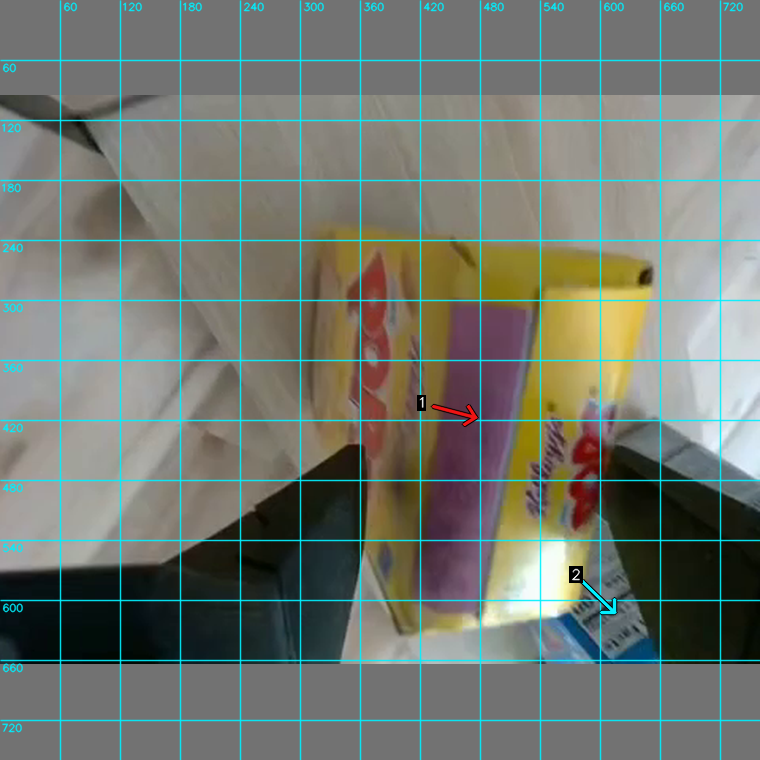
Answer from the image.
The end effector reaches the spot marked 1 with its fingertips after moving 0.004 meters left, 0.021 meters up and 0.020 meters back.
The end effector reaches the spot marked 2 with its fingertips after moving 0.049 meters right, 0.077 meters down and 0.039 meters forward.
